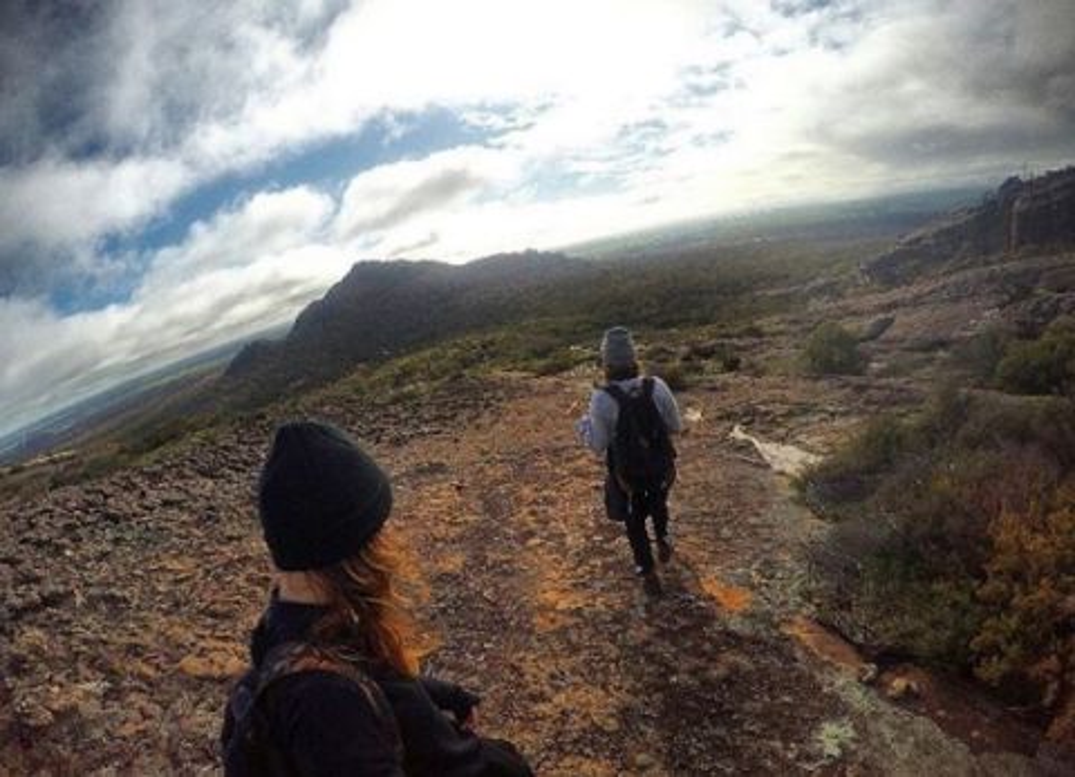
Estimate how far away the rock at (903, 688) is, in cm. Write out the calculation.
Endpoints: (886, 689), (920, 689)
Real size ≈ 21.7 cm
Apparent size = 920 - 886 = 34 px
Focal length ≈ 790 px
Depth = focal length × real size / apparent size = 790 × 21.7 / 34 = 504.2 cm
